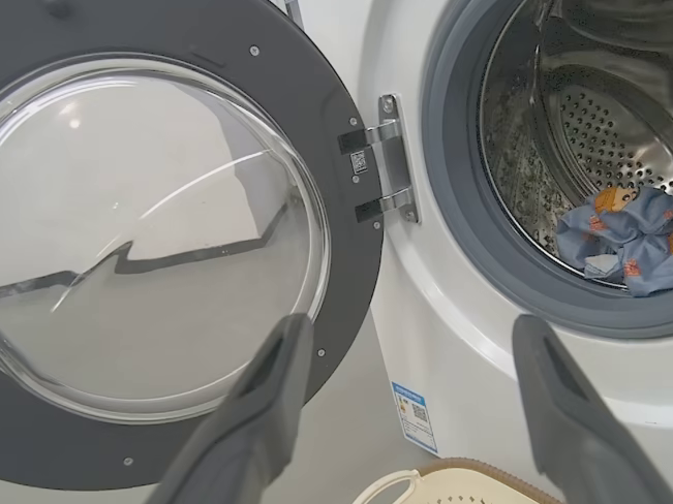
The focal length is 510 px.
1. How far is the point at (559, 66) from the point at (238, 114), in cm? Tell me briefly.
Around 42.3 cm.
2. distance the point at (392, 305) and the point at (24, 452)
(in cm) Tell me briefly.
Around 37.2 cm.
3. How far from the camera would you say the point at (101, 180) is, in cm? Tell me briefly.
It's about 38.0 cm away.
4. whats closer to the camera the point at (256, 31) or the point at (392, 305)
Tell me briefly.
Going with the point at (256, 31).
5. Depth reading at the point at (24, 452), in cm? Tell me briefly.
About 40.2 cm from the camera.
